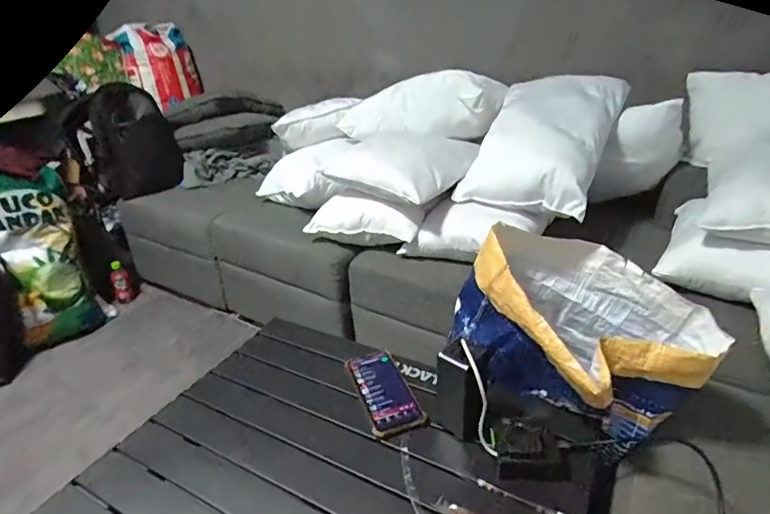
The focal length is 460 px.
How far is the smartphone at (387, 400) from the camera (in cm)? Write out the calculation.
Edge pixels: (371, 353), (403, 432)
Real size parallel to the image plane ≈ 13.1 cm
Apparent size = √((403 − 371)² + (432 − 353)²) = 85 px
Distance = focal length × real size / apparent size = 460 × 13.1 / 85 = 70.9 cm
